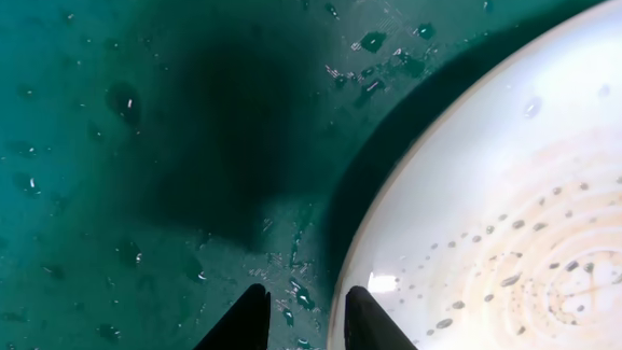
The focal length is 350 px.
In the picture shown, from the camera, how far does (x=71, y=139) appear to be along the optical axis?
96 mm

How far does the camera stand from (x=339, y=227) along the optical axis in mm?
110

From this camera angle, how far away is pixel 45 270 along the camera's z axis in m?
0.11

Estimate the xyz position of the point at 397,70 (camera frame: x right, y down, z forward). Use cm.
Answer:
(2.4, -2.9, 9.7)

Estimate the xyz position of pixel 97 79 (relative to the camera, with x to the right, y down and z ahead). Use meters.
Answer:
(-0.057, -0.025, 0.092)

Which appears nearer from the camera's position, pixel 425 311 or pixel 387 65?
pixel 387 65

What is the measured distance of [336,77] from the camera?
96mm

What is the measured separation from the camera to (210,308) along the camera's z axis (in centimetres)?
11.5

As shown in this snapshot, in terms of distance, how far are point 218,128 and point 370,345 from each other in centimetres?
6.7

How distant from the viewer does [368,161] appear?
104 mm

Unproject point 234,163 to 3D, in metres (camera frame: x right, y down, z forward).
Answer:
(-0.022, -0.003, 0.102)

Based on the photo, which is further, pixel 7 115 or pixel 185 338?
pixel 185 338

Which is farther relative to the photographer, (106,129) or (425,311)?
(425,311)

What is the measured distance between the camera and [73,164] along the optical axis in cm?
9.8

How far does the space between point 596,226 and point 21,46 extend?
0.584 ft

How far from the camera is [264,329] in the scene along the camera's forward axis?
89 millimetres

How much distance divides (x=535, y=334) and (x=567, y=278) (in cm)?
2.5

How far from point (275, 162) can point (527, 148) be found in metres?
0.07

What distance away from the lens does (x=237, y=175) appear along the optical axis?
0.10m

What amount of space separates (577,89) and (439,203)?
49 mm

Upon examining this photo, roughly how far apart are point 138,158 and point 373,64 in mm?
71
